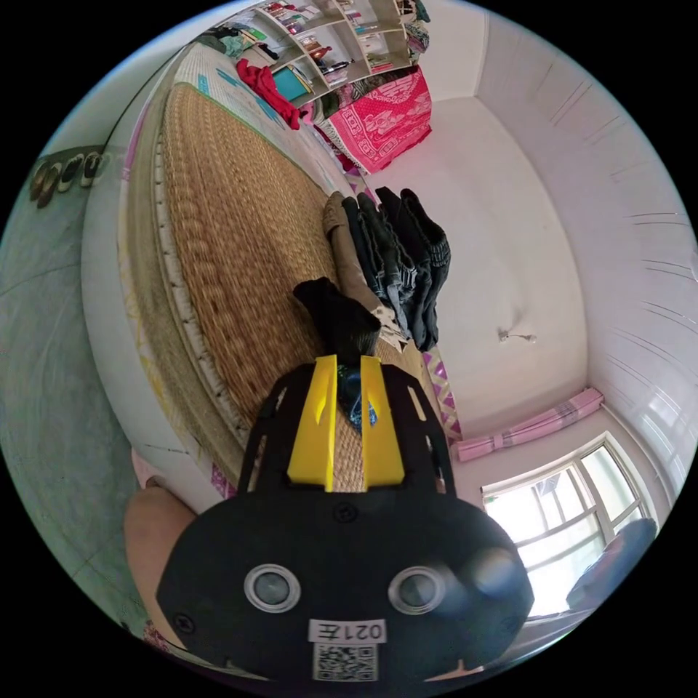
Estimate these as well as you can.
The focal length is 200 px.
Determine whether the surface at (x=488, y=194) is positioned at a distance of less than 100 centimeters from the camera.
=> no
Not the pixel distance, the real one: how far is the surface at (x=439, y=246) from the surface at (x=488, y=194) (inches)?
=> about 106.7 inches
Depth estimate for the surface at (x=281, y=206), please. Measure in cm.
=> about 27.3 centimeters
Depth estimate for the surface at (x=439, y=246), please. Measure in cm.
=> about 33.7 centimeters
